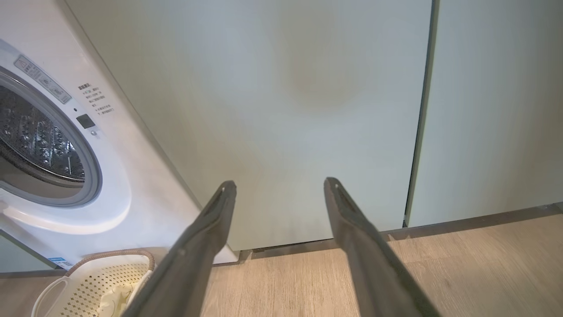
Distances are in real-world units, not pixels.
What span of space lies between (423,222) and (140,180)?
599 millimetres

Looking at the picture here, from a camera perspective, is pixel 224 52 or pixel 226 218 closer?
pixel 226 218

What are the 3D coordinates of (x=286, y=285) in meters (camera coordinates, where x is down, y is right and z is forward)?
(0.313, 0.016, 0.530)

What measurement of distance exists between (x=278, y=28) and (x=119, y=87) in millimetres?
235

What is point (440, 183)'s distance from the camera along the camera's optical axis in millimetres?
403

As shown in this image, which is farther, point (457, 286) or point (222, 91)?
point (457, 286)

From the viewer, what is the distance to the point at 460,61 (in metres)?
0.275

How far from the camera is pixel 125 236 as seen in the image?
20.12 inches

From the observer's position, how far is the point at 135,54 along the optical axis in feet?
0.869

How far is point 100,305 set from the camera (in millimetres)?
538

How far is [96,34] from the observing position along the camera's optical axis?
24.9 centimetres

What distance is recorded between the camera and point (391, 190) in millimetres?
414

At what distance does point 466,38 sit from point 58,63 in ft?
1.758

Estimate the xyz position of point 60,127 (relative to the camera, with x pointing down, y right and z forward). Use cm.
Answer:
(-5.5, -37.2, 34.3)

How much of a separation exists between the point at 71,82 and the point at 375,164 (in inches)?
19.01

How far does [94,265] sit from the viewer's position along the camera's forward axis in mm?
568

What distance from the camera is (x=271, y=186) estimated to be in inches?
15.87

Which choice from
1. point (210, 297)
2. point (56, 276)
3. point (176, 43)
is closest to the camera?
point (176, 43)

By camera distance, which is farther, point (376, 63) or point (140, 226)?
point (140, 226)

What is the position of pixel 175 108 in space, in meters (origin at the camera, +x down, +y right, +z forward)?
(-0.076, -0.154, 0.309)

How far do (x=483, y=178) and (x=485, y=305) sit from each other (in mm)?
259

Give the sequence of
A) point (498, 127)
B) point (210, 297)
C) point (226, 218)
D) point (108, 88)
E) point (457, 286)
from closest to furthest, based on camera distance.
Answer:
point (226, 218)
point (108, 88)
point (498, 127)
point (457, 286)
point (210, 297)

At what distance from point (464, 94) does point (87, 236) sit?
83.8 cm
